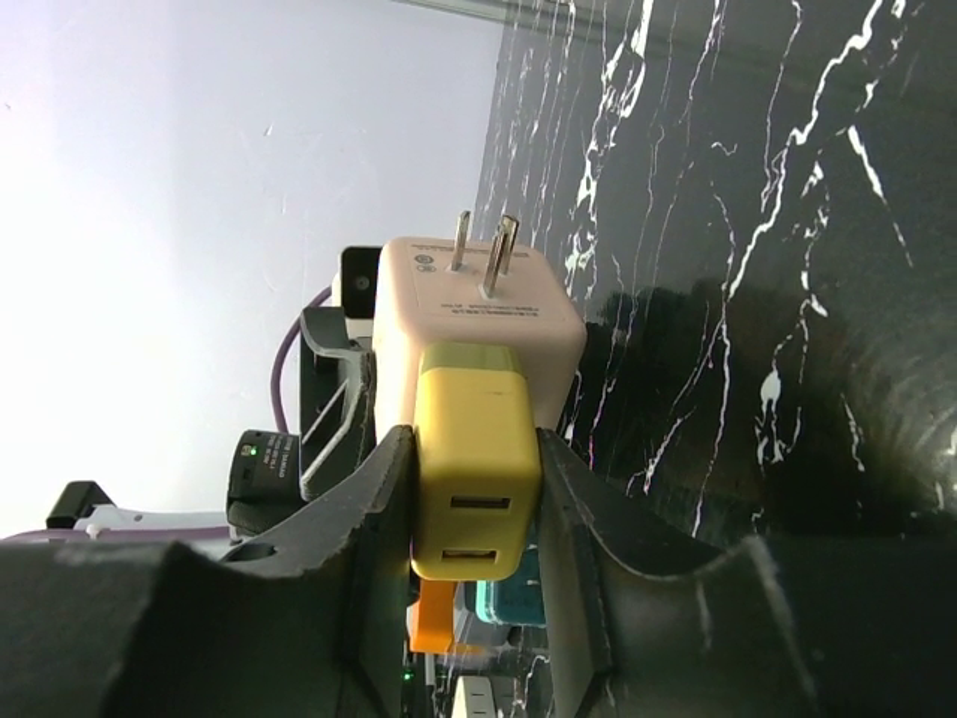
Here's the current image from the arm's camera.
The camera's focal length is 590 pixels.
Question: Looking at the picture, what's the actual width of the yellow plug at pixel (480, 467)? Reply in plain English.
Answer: I'd say 24 millimetres.

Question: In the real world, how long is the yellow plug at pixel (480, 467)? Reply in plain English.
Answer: I'd put the yellow plug at pixel (480, 467) at 55 millimetres.

